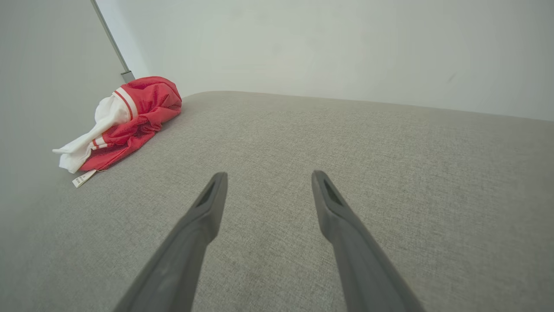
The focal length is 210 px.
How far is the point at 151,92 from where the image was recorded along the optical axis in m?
0.35

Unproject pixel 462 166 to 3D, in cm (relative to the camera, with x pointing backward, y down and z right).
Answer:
(-17.8, -0.5, 16.0)

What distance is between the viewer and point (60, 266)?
0.626 feet

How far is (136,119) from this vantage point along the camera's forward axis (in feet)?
1.05

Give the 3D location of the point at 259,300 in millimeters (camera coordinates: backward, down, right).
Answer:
(-131, 80, -12)

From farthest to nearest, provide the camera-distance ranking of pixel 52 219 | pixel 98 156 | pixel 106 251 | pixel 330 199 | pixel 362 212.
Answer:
pixel 98 156
pixel 52 219
pixel 106 251
pixel 362 212
pixel 330 199

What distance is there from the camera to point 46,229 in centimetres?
23.4

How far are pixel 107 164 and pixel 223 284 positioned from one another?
0.26 metres

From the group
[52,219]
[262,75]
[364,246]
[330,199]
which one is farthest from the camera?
[262,75]

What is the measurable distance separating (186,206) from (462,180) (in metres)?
0.24

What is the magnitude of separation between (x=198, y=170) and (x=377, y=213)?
0.620 feet

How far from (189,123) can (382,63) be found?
415 millimetres

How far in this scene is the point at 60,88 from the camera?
2.424 feet

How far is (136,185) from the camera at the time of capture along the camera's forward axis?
0.25 metres

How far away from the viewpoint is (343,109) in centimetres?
31.2

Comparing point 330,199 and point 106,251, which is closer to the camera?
point 330,199

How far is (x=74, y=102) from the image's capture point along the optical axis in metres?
0.78

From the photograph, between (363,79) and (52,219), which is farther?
(363,79)

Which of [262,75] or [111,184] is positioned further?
[262,75]

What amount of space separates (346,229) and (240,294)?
97 mm

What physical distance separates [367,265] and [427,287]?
85mm

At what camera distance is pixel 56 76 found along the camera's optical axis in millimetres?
720

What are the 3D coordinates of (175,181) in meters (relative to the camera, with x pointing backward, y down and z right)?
(-0.236, 0.010, -0.116)
